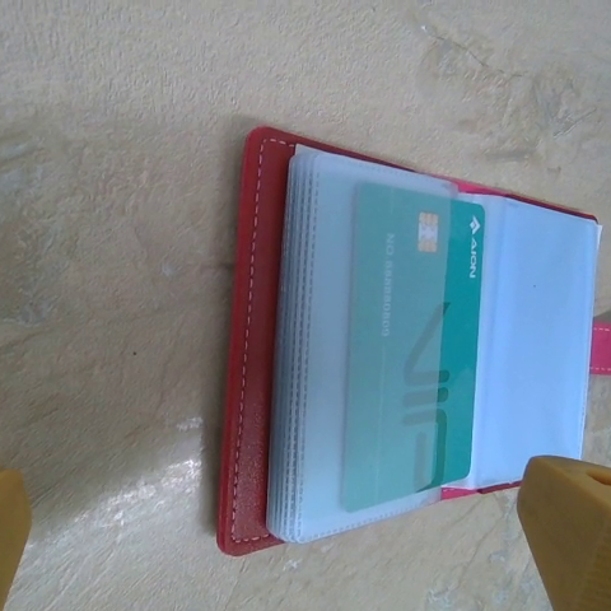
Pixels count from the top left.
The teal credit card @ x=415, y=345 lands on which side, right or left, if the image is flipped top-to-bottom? Right
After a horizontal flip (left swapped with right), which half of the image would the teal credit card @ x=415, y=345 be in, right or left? Left
